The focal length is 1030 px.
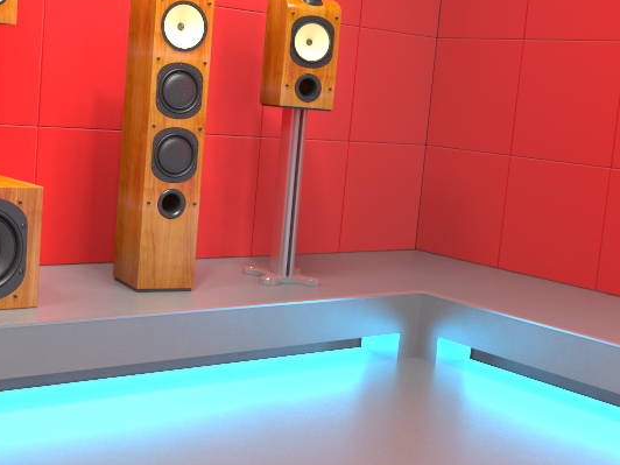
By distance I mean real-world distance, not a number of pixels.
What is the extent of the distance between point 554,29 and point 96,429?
2.65 metres

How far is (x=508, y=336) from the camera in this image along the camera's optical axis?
11.7 feet

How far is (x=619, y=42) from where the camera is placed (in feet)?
13.6

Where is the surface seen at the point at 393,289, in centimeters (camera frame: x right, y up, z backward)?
(31, -21, -386)

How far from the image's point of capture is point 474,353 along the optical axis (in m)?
3.94

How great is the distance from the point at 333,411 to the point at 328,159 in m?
1.64

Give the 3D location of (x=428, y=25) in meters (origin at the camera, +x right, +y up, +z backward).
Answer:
(0.54, 0.96, -4.80)

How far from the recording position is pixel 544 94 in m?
4.40

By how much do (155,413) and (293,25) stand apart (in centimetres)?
146

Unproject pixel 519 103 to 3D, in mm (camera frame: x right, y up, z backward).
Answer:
(901, 559, -4506)

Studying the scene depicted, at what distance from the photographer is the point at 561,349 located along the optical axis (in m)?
3.41

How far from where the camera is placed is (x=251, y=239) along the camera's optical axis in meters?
4.31

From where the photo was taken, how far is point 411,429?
3.03 m

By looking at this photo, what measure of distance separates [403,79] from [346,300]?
1500 mm

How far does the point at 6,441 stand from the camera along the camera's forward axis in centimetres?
261

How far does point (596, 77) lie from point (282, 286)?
1.57 metres

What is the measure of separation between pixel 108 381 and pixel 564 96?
7.44 feet

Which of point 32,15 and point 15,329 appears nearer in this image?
point 15,329

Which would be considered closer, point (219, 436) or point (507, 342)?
point (219, 436)

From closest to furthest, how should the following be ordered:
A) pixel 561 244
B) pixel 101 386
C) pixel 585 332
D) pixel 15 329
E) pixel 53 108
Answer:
pixel 15 329, pixel 101 386, pixel 585 332, pixel 53 108, pixel 561 244

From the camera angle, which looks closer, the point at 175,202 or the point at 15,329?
the point at 15,329

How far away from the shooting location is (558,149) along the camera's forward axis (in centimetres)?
436

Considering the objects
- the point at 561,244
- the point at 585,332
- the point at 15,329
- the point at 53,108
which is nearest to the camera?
the point at 15,329
